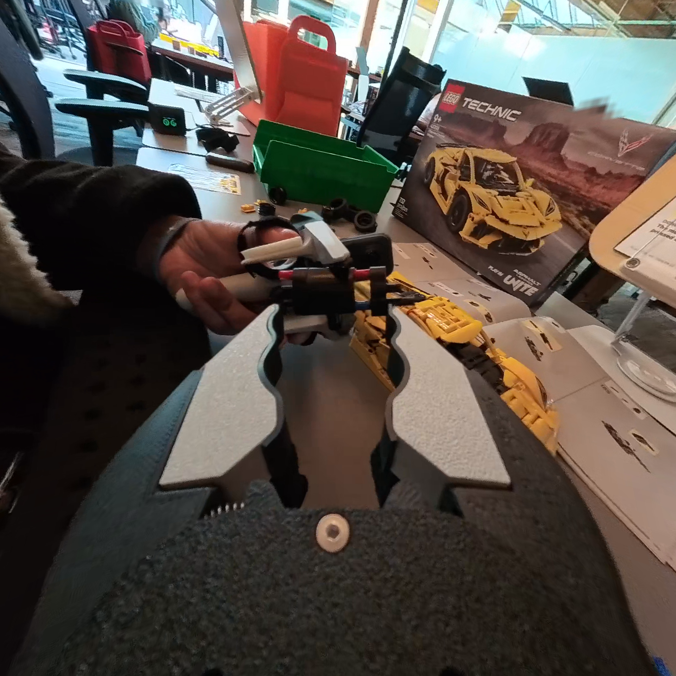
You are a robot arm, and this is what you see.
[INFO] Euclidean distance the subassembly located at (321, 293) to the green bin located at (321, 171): 21 inches
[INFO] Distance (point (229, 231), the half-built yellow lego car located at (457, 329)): 9 inches
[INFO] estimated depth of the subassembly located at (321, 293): 6 inches
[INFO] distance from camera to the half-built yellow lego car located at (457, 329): 11 inches
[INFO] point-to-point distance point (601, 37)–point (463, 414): 212 inches
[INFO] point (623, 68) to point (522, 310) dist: 179 inches
